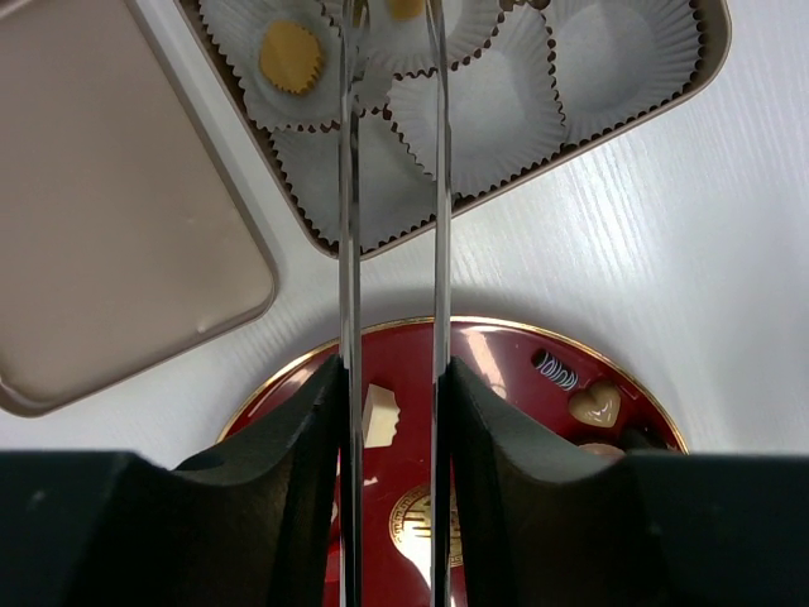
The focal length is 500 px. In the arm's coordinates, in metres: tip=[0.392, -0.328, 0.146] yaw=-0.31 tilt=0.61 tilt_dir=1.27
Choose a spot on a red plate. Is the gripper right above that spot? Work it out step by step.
Red plate: pixel (498, 348)
Where the gripper would land: (397, 278)
Gap right in the picture: about 0.056 m
Gap up in the picture: about -0.039 m
Picture right, in the arm's axes = (cos(yaw), sin(yaw)) = (cos(-0.31), sin(-0.31)) = (0.952, -0.305)
Picture up, in the arm's axes = (-sin(yaw), cos(yaw)) = (0.305, 0.952)
Move = gap right * picture right + gap up * picture up = 0.056 * (0.952, -0.305) + (-0.039) * (0.305, 0.952) = (0.041, -0.054) m
Goal = tip + move = (0.392, -0.328) + (0.041, -0.054) = (0.433, -0.382) m
Length of the move = sqrt(0.041^2 + (-0.054)^2) = 0.068 m
Lined up (within 0.02 m)? 0.068 >= 0.02, so no
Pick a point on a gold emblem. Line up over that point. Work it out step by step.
Gold emblem: pixel (411, 517)
Where the gripper would land: (397, 278)
Gap right in the picture: about 0.008 m
Gap up in the picture: about -0.157 m
Picture right, in the arm's axes = (cos(yaw), sin(yaw)) = (cos(-0.31), sin(-0.31)) = (0.952, -0.305)
Picture up, in the arm's axes = (-sin(yaw), cos(yaw)) = (0.305, 0.952)
Move = gap right * picture right + gap up * picture up = 0.008 * (0.952, -0.305) + (-0.157) * (0.305, 0.952) = (-0.040, -0.152) m
Goal = tip + move = (0.392, -0.328) + (-0.040, -0.152) = (0.352, -0.480) m
Length of the move = sqrt((-0.040)^2 + (-0.152)^2) = 0.157 m
Lined up before the move (within 0.02 m)? 0.157 >= 0.02, so no
